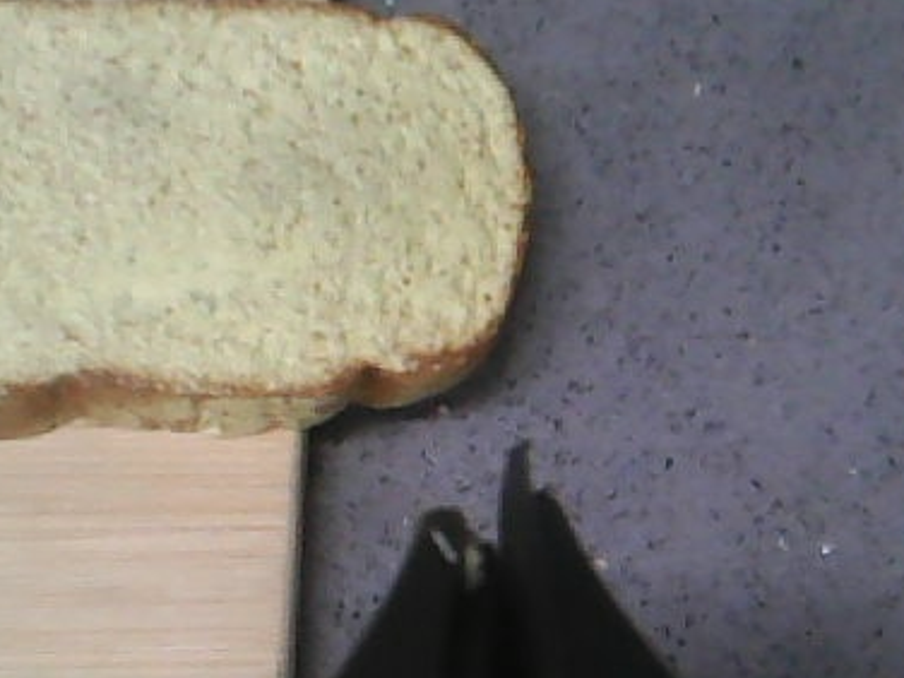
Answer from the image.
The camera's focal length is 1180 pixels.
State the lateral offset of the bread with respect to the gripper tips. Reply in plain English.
Approximately 6 cm to the left.
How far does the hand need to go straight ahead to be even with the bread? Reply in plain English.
About 16 cm.
